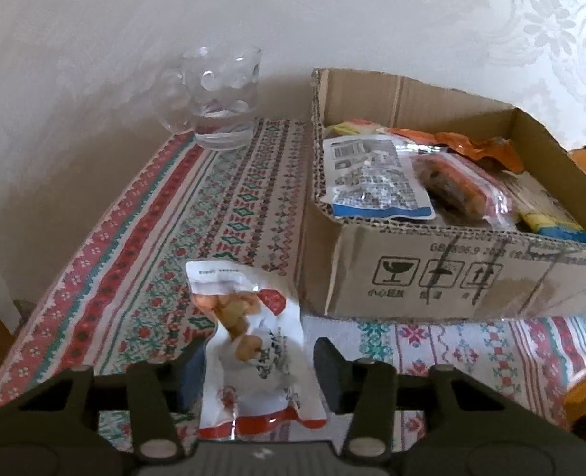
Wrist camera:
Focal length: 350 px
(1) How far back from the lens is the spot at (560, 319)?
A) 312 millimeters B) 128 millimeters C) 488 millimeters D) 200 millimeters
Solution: D
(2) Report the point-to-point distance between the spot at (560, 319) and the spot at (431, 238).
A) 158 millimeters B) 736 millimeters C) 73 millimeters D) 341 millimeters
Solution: A
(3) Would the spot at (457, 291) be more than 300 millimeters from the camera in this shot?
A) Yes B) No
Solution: B
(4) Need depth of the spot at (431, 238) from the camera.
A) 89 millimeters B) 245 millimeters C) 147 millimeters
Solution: C
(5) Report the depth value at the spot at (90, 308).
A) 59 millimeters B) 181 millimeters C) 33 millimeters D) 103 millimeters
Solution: B
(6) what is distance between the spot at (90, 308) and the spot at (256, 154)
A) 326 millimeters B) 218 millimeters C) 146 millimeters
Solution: B
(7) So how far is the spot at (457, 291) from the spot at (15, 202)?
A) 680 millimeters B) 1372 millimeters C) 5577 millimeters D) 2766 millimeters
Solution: A
